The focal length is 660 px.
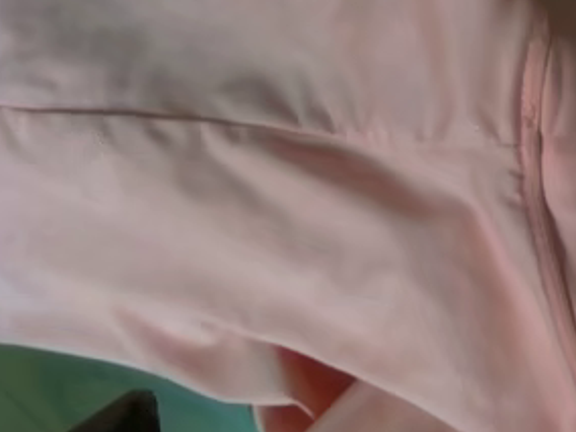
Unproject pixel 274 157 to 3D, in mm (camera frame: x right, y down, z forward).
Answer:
(-3, -18, 206)

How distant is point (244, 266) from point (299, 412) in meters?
0.055

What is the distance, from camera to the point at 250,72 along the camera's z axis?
0.217 meters

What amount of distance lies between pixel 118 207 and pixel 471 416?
14.5cm

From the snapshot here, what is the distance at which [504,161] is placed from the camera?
0.152 meters

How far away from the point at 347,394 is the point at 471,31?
0.428 feet

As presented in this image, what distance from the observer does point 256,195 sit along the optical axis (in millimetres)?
210

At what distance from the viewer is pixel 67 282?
0.942 ft

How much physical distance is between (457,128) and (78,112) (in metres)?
0.152

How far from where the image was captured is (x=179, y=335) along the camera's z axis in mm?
264

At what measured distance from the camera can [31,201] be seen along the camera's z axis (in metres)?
0.277

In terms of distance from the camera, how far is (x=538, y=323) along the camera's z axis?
6.24 inches

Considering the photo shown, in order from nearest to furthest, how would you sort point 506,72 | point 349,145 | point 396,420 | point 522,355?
point 506,72 < point 522,355 < point 349,145 < point 396,420

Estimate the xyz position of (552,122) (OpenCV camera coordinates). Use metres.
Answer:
(0.061, -0.021, 0.143)

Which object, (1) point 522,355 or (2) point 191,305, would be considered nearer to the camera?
(1) point 522,355

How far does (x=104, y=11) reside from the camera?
9.82 inches

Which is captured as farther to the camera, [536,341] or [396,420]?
[396,420]

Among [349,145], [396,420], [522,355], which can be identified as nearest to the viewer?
[522,355]

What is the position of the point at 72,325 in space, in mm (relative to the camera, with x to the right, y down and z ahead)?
(-91, 47, 301)

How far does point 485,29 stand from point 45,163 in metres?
0.183

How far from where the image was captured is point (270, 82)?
212mm

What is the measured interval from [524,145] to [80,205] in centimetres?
17.5

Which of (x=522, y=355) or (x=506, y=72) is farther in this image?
(x=522, y=355)
